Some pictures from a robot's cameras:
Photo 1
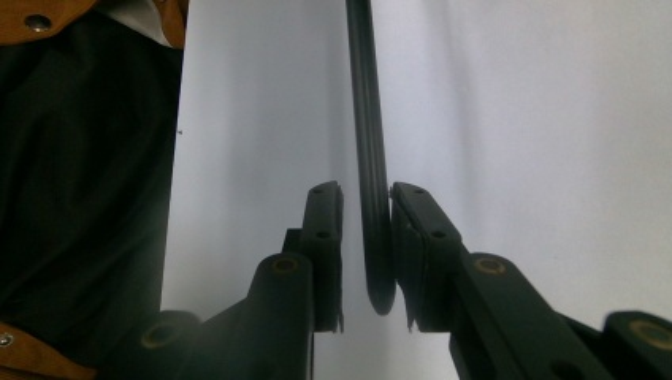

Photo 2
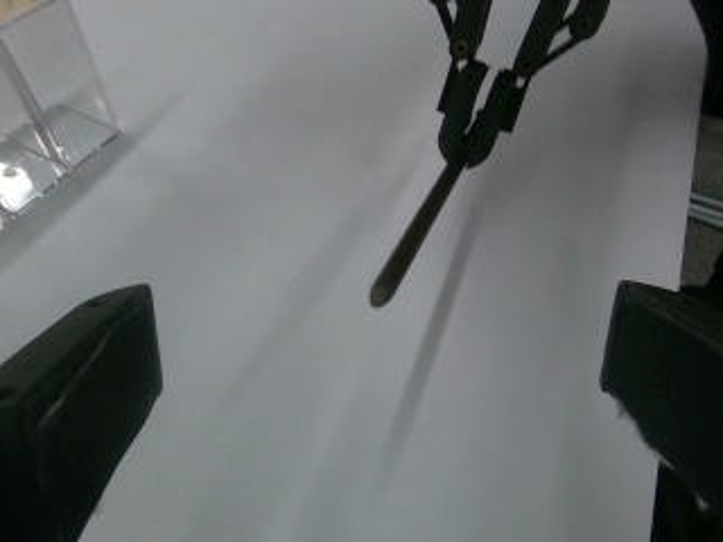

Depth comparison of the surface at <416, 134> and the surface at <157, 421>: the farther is the surface at <416, 134>.
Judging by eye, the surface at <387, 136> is 12.4 inches from the camera.
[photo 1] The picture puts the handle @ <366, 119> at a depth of 4.0 inches.
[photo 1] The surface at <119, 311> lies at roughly 9.2 inches from the camera.
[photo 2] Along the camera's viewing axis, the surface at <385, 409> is 8.3 inches out.
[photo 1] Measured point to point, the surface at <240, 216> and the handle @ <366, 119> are 3.7 inches apart.
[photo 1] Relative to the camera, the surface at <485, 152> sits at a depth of 6.0 inches.
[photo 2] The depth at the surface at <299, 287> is 9.6 inches.
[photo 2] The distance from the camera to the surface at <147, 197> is 10.6 inches.
